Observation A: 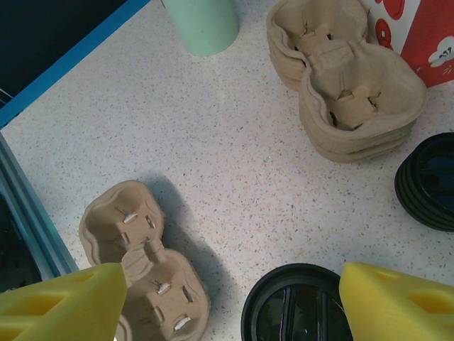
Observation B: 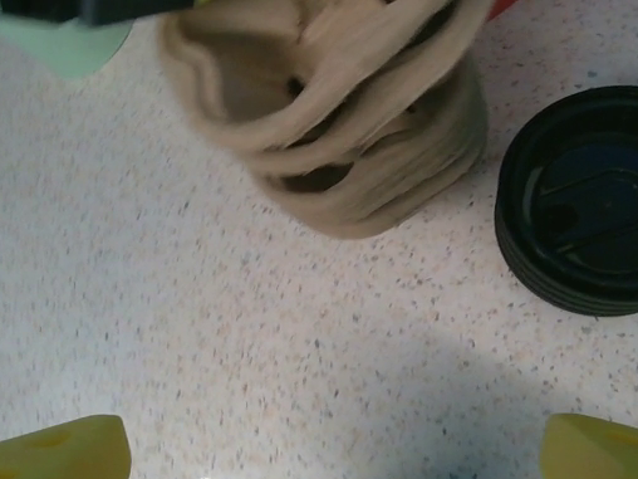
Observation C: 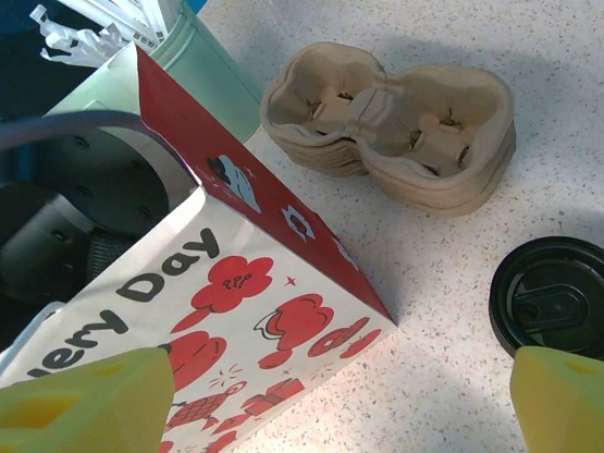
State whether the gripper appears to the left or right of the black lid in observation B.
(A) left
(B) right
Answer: A
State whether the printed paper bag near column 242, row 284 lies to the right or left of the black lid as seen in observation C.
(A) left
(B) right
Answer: A
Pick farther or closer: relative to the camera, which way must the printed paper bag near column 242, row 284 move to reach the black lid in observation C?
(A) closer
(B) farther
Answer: B
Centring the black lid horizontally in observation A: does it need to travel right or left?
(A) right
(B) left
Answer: B
